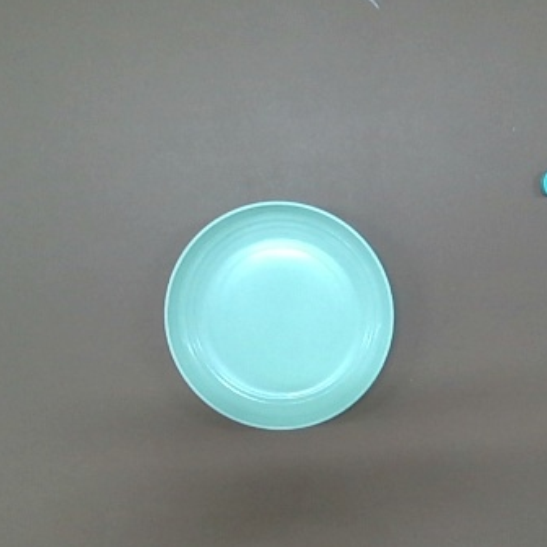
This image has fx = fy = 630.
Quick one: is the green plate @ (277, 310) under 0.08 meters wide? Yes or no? no
